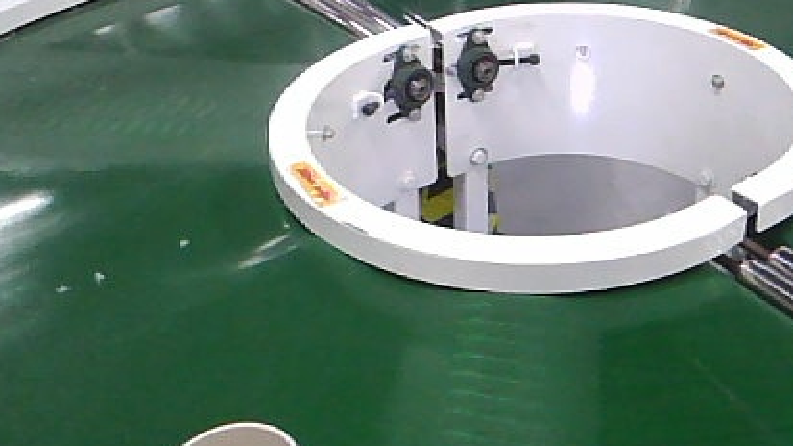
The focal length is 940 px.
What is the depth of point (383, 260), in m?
0.841
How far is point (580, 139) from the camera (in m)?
1.405
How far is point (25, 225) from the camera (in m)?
0.928
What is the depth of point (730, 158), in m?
1.266
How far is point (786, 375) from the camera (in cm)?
74.6
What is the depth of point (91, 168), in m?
1.031
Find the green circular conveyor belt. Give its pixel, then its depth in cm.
(104, 262), 88.3 cm
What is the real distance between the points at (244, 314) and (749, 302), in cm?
43.6
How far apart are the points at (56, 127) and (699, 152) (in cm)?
82.1
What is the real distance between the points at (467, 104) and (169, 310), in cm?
59.4
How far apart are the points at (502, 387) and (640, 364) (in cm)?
11.3
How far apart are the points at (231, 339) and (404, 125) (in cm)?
52.1
